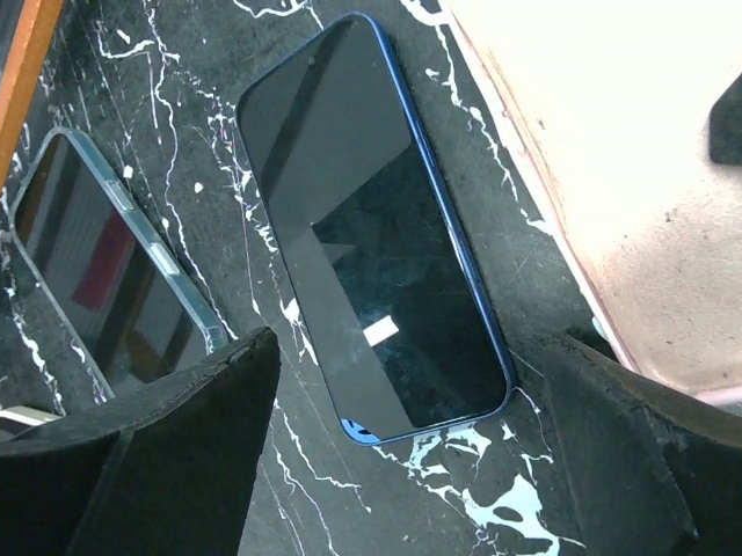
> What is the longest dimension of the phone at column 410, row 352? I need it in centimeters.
14.7 centimeters.
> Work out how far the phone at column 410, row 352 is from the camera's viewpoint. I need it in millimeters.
177 millimeters.
